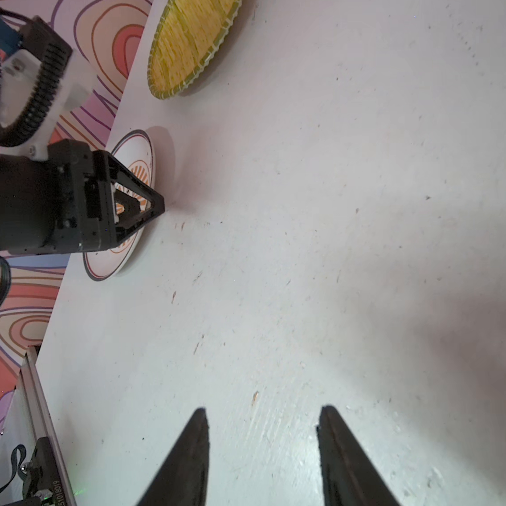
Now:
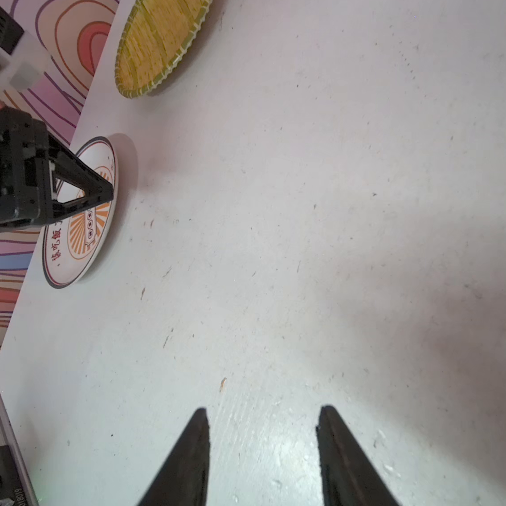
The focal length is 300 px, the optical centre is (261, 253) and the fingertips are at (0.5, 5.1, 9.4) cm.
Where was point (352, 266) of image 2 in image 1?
[401, 278]
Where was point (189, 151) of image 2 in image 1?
[221, 150]
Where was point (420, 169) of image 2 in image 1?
[485, 168]
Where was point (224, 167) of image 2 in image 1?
[257, 167]
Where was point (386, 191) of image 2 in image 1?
[443, 194]
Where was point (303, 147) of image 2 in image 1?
[344, 145]
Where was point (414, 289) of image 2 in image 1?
[477, 307]
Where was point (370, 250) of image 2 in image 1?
[423, 261]
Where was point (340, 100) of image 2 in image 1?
[386, 93]
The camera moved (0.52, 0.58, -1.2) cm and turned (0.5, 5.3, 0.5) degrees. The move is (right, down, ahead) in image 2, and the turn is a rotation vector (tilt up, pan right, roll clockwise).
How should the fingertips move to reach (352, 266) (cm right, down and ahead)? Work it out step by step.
Same point in image 1: (401, 278)
Lens distortion: small
Corrected for the turn = (401, 278) rotated by (-0.5, -5.3, -0.5) degrees = (369, 279)
Parallax in x = 369 - 352 = 17 px
Pixels from centre = 369 - 261 = 108 px
Depth = (focal length * move right - pixels from centre * move ahead) / parallax = (300 * 0.52 - 108 * (-1.2)) / 17 = (156 - (-129.6)) / 17 = 285.6 / 17 = 16.8 cm
Right of the camera = (x - centre x) * depth / focal length = (352 - 261) * 16.8 / 300 = 5.1 cm
Down from the camera = (y - centre y) * depth / focal length = (266 - 253) * 16.8 / 300 = 0.7 cm
Offset = (right, down, depth) - fingertips = (5.1, 0.7, 16.8) - (0.5, 5.1, 9.4) = (4.6, -4.4, 7.4) cm
Would the fingertips close on that exact spot? no
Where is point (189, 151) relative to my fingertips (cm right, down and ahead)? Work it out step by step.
Same point in image 1: (221, 150)
Lens distortion: small
Corrected for the turn = (221, 150) rotated by (-0.5, -5.3, -0.5) degrees = (192, 152)
Parallax in x = 192 - 189 = 3 px, too small to triangulate
Depth ≈ 28.3 cm
Right of the camera ≈ -6.9 cm
Down from the camera ≈ -9.0 cm
Offset = (right, down, depth) - fingertips = (-6.9, -9.0, 28.3) - (0.5, 5.1, 9.4) = (-7.4, -14.1, 18.9) cm
Would the fingertips close on that exact spot? no
